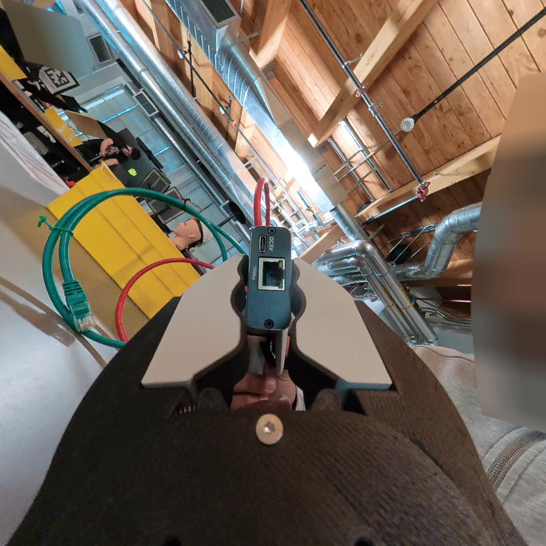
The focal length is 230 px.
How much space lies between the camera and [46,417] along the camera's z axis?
0.365 ft

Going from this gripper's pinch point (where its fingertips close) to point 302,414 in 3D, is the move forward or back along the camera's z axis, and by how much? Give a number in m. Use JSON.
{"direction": "back", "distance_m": 0.092}

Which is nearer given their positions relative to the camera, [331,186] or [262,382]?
[262,382]

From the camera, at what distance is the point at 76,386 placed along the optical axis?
0.141 meters

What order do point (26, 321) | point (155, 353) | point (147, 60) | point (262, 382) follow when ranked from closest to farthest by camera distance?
point (155, 353) < point (26, 321) < point (262, 382) < point (147, 60)

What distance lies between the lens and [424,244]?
3.198 metres

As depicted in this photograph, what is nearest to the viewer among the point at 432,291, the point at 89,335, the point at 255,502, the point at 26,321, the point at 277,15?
the point at 255,502

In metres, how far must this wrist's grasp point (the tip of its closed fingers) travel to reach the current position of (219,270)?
0.042

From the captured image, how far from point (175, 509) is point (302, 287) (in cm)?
7.5

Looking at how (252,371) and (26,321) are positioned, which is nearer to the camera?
(26,321)

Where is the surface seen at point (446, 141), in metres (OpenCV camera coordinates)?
(1.710, -1.296, 2.257)

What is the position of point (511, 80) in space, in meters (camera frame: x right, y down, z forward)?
(1.779, -1.435, 1.709)

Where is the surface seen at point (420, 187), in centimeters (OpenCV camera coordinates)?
(136.4, -79.2, 211.5)

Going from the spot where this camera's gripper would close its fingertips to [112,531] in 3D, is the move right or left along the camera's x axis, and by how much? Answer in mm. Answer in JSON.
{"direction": "left", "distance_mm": 25}

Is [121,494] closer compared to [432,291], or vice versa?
[121,494]

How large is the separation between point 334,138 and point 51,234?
12.220 feet

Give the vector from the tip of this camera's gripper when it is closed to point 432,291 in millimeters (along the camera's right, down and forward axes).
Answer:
(2242, 268, 3082)

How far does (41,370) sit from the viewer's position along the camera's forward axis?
0.128 meters

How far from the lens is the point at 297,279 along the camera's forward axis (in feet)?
0.374

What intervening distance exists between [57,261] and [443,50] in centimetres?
292.6

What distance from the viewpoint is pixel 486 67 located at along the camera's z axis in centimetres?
175.7

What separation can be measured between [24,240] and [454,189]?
10.829 ft

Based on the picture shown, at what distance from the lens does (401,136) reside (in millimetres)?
2562

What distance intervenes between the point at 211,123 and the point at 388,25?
383.7 cm

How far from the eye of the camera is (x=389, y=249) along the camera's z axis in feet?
12.044

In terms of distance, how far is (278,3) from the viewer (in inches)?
94.42

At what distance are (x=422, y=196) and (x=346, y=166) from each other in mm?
1499
